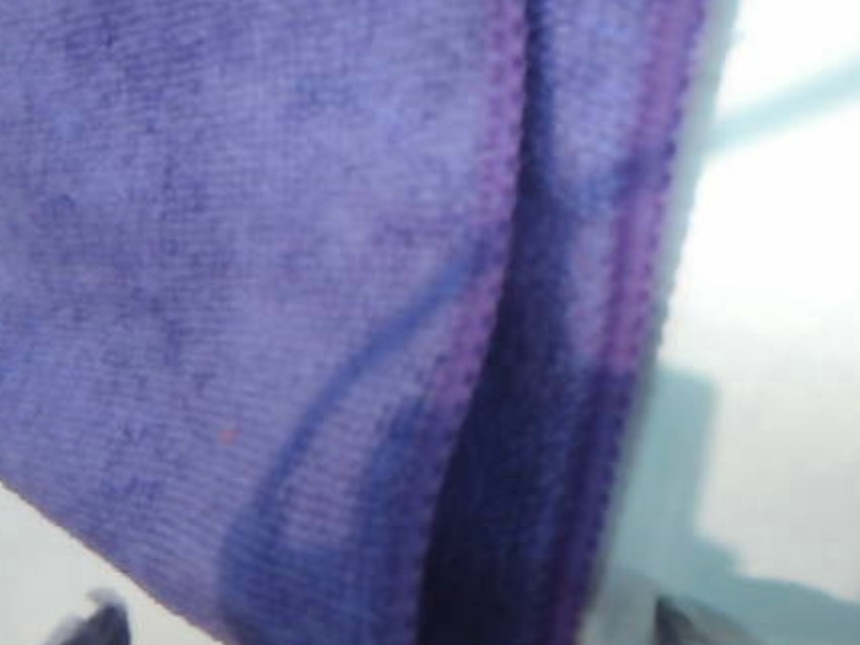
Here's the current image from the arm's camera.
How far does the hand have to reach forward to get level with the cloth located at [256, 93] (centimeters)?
4.9
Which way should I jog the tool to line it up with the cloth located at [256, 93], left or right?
left
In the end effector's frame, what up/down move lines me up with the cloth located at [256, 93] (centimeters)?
up by 3.7
